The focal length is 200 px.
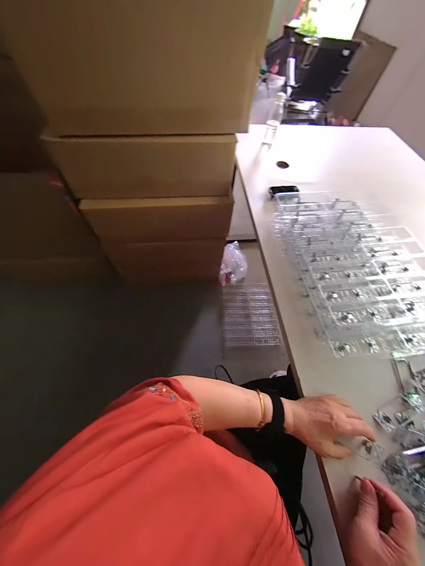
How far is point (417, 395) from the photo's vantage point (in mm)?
416

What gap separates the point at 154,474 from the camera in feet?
0.55

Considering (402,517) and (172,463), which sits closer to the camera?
(172,463)

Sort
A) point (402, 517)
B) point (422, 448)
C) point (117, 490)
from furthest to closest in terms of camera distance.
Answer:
point (422, 448)
point (402, 517)
point (117, 490)

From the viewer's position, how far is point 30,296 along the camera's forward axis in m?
0.81

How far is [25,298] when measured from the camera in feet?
2.62

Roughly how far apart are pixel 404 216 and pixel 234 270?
0.93 meters

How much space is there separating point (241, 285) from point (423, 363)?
992 millimetres

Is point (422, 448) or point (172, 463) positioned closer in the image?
point (172, 463)

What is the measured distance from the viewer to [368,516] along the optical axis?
29.5 cm

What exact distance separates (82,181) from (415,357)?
3.754 ft

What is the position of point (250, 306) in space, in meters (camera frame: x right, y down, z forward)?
(0.241, 0.148, 1.264)

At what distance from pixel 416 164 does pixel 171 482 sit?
57.33 inches

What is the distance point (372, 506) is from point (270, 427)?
0.846 ft

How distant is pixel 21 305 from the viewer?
0.79 metres

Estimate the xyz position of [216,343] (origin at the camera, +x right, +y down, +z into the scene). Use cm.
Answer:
(2.4, 35.3, 116.1)

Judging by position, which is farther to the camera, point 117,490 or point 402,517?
point 402,517

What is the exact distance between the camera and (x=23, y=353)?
30.40 inches

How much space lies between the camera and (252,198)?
0.72 meters

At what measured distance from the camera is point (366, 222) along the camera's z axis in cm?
59.2

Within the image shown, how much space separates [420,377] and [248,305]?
871 millimetres

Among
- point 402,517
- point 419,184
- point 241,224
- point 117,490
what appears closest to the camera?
point 117,490

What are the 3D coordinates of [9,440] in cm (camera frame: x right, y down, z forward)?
(-68.9, 53.4, 67.6)
